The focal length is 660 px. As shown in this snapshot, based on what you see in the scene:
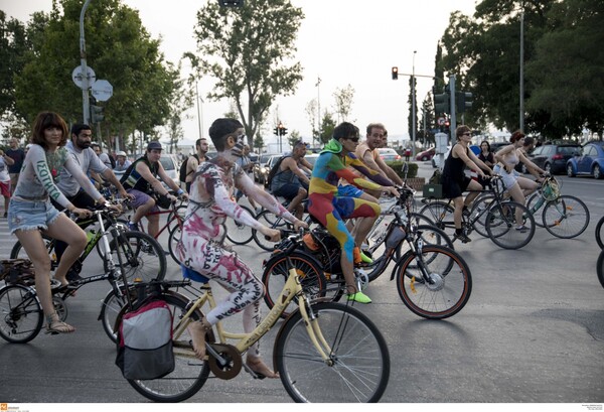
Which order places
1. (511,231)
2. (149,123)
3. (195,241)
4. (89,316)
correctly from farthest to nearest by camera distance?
1. (149,123)
2. (511,231)
3. (89,316)
4. (195,241)

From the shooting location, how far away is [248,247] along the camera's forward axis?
10.8 metres

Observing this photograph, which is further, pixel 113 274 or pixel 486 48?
pixel 486 48

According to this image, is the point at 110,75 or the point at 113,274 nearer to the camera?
the point at 113,274

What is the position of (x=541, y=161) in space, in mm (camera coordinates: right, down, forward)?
(11476, -2126, 31672)

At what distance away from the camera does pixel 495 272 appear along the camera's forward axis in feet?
26.2

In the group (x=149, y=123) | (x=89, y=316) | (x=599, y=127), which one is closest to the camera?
(x=89, y=316)

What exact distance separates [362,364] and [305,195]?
6981 millimetres

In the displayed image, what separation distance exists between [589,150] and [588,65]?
8.36 meters

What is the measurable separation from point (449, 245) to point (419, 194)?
513 inches

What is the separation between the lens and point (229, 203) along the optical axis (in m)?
3.75

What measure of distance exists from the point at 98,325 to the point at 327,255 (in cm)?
214

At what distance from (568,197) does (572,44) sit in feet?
87.5

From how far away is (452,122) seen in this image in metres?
19.5

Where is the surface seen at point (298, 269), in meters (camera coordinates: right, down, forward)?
(-0.03, 0.57, 5.92)

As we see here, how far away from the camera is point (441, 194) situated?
9.59 m

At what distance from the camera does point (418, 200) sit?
17.1 metres

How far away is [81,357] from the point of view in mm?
4852

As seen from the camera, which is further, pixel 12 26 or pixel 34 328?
pixel 12 26

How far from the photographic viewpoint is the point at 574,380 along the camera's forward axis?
4.14m

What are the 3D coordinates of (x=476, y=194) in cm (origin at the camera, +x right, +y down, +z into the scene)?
(273, -17, 1030)

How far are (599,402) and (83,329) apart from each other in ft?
13.2

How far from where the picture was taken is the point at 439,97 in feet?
60.7
